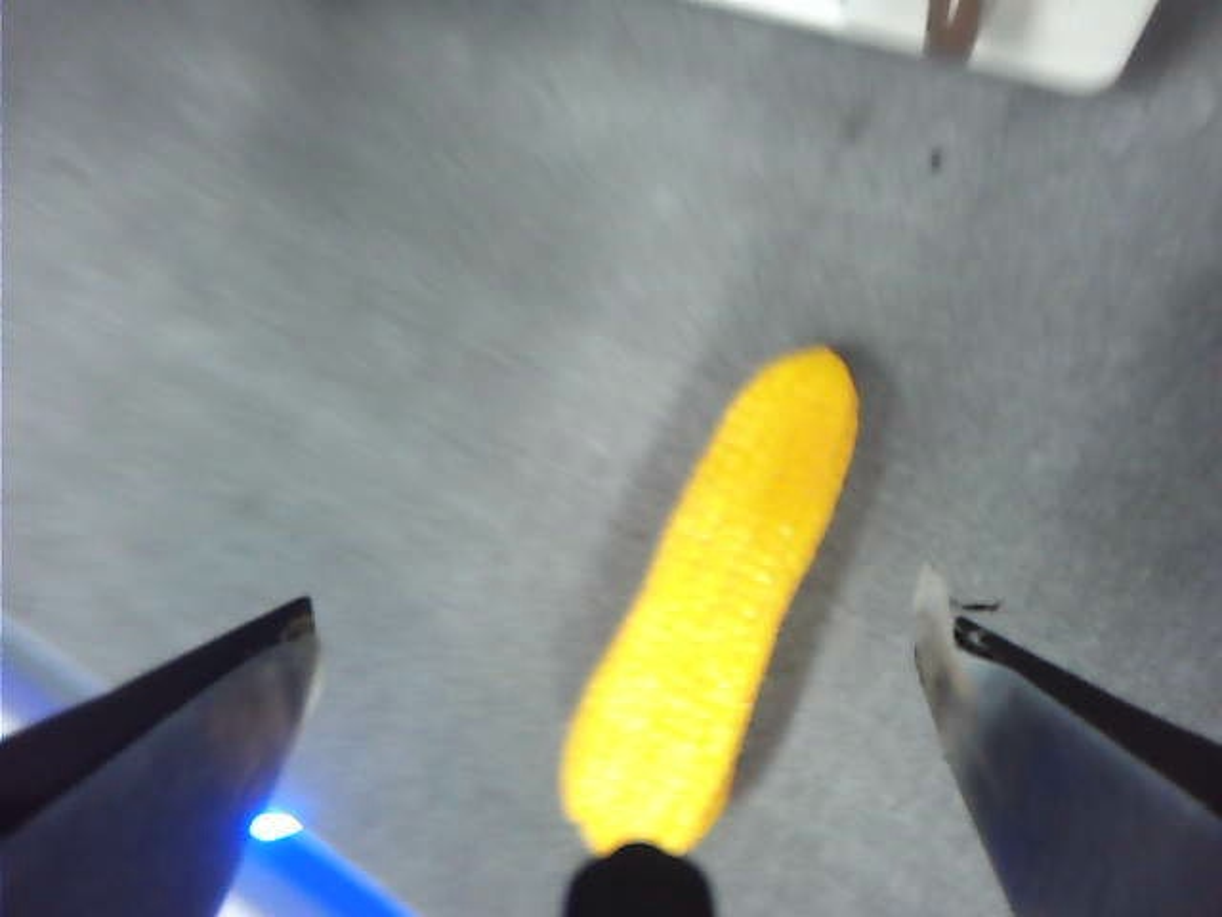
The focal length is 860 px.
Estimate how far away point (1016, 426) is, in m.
0.221
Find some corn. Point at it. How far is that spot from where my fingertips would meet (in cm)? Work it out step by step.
Where the fingertips would meet: pixel (625, 622), depth ≈ 13.4 cm
Corn: pixel (663, 711), depth ≈ 20.3 cm
Forward = object depth - fingertip depth = 20.3 - 13.4 = 6.9 cm
Right of the fingertips ≈ 0.9 cm
Down from the fingertips ≈ 3.5 cm
Distance = sqrt(forward^2 + right^2 + down^2) = sqrt(6.9^2 + 0.9^2 + 3.5^2) = 7.8 cm
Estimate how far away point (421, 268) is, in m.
0.270
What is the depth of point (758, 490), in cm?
20.9
